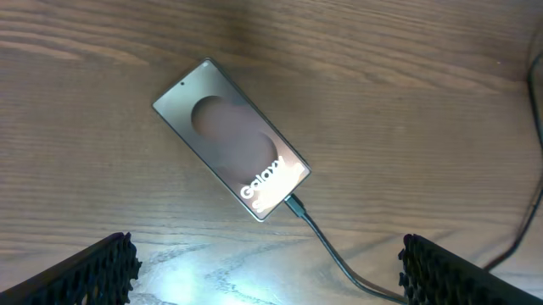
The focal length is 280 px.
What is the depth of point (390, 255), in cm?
31.9
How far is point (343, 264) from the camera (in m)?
0.30
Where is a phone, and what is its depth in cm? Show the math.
Pixel: (204, 107)
Endpoints: (180, 80), (286, 196)
Apparent span = sqrt((286 - 180)**2 + (196 - 80)**2) = 157 px
Physical span ~ 15.9 cm
Distance from the camera = focal length * physical span / apparent span = 280 * 15.9 / 157 = 28.4 cm
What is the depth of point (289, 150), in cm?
29.2
